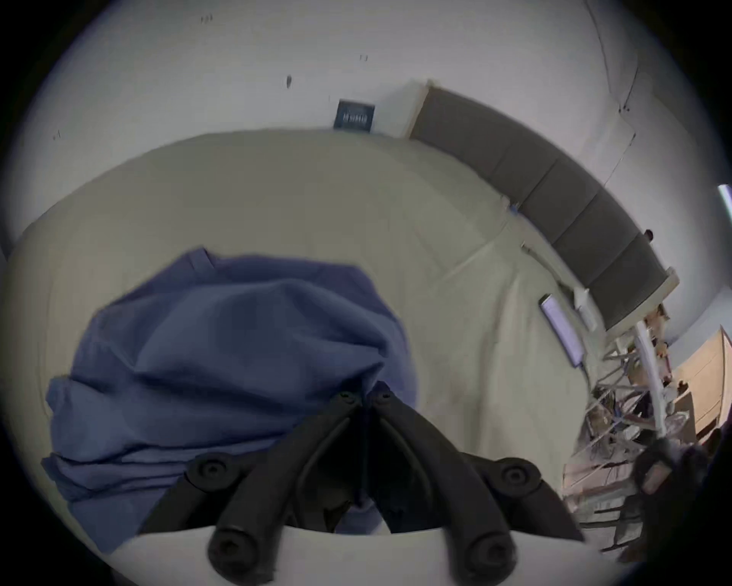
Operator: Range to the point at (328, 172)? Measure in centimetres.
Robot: 30 centimetres
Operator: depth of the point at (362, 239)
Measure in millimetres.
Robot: 230 millimetres
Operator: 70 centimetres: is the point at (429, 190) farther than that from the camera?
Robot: no
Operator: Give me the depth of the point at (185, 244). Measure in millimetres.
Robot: 164 millimetres
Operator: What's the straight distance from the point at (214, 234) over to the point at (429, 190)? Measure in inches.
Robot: 13 inches
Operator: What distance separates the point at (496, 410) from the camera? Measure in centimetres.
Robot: 16 centimetres
